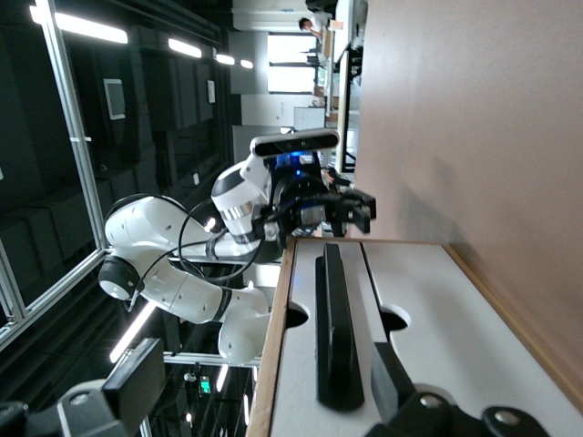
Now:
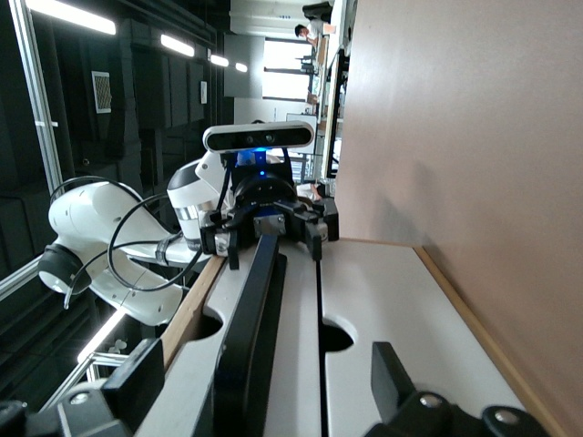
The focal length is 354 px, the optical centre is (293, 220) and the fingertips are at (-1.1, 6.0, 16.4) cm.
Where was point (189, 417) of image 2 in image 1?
[309, 377]
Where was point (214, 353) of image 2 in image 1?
[311, 335]
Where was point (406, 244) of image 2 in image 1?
[435, 242]
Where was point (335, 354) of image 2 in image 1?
[397, 333]
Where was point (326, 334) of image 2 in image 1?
[385, 318]
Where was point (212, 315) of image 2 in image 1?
[296, 308]
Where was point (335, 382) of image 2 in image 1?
[403, 356]
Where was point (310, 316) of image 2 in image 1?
[371, 304]
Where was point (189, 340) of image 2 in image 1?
[287, 327]
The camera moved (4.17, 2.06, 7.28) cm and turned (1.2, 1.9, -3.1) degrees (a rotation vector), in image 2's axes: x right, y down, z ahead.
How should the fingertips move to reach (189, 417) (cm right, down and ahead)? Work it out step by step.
Same point in image 1: (309, 377)
Lens distortion: small
Without the rotation = (309, 377) rotated by (-1.2, -1.9, 3.1) degrees = (289, 386)
Disparity in x = 289 − 189 = 100 px
Pixels from centre = 289 − 293 = -4 px
Depth = (focal length × move right − pixels from centre × move ahead) ÷ disparity = (354 × 4.17 − (-4) × 7.28) ÷ 100 = (1476.18 − (-29.12)) ÷ 100 = 1505.3 ÷ 100 = 15.1 cm
Right of the camera = (x − centre x) × depth ÷ focal length = (189 − 293) × 15.1 ÷ 354 = -4.4 cm
Down from the camera = (y − centre y) × depth ÷ focal length = (417 − 220) × 15.1 ÷ 354 = 8.4 cm
From the fingertips = (right, down, depth) − fingertips = (-4.4, 8.4, 15.1) − (-1.1, 6.0, 16.4) = (-3.3, 2.4, -1.3) cm
Between the fingers? no
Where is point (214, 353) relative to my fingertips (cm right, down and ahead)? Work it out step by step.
Same point in image 1: (311, 335)
Lens distortion: small
Without the rotation = (311, 335) rotated by (-1.2, -1.9, 3.1) degrees = (293, 344)
Disparity in x = 293 − 214 = 79 px
Pixels from centre = 293 − 293 = 0 px
Depth = (focal length × move right − pixels from centre × move ahead) ÷ disparity = (354 × 4.17 − 0 × 7.28) ÷ 79 = (1476.18 − 0) ÷ 79 = 1476.18 ÷ 79 = 18.7 cm
Right of the camera = (x − centre x) × depth ÷ focal length = (214 − 293) × 18.7 ÷ 354 = -4.2 cm
Down from the camera = (y − centre y) × depth ÷ focal length = (353 − 220) × 18.7 ÷ 354 = 7.0 cm
From the fingertips = (right, down, depth) − fingertips = (-4.2, 7.0, 18.7) − (-1.1, 6.0, 16.4) = (-3.1, 1.0, 2.3) cm
Between the fingers? no
